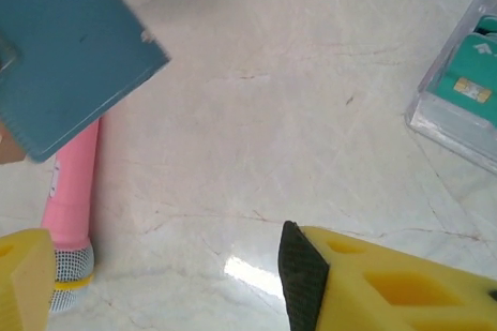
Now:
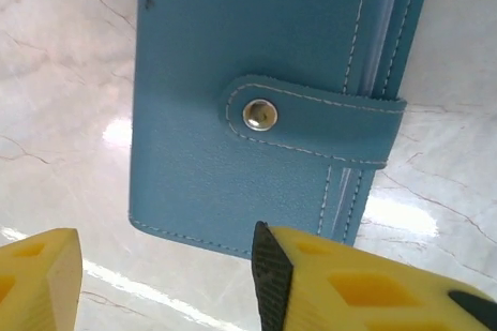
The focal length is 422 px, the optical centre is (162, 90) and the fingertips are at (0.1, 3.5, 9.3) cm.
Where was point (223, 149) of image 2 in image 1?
out of view
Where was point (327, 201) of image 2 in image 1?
out of view
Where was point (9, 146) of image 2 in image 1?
[142, 318]
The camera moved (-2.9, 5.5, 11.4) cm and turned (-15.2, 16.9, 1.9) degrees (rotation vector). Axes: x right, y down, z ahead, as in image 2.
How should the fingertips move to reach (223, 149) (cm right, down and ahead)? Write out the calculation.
Same point in image 1: out of view, so can't triangulate
Depth by eye: about 13.1 cm
Right of the camera = (x - centre x) * depth / focal length = (223 - 162) * 13.1 / 422 = 1.9 cm
Down from the camera = (y - centre y) * depth / focal length = (149 - 90) * 13.1 / 422 = 1.8 cm
Offset = (right, down, depth) - fingertips = (1.9, 1.8, 13.1) - (0.1, 3.5, 9.3) = (1.8, -1.7, 3.8) cm
Would closing now pinch that exact spot? no
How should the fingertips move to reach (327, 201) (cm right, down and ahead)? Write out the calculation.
Same point in image 1: out of view, so can't triangulate
Depth by eye: about 12.8 cm
Right of the camera = (x - centre x) * depth / focal length = (327 - 162) * 12.8 / 422 = 5.0 cm
Down from the camera = (y - centre y) * depth / focal length = (201 - 90) * 12.8 / 422 = 3.4 cm
Offset = (right, down, depth) - fingertips = (5.0, 3.4, 12.8) - (0.1, 3.5, 9.3) = (4.9, -0.1, 3.5) cm
Would closing now pinch that exact spot? no
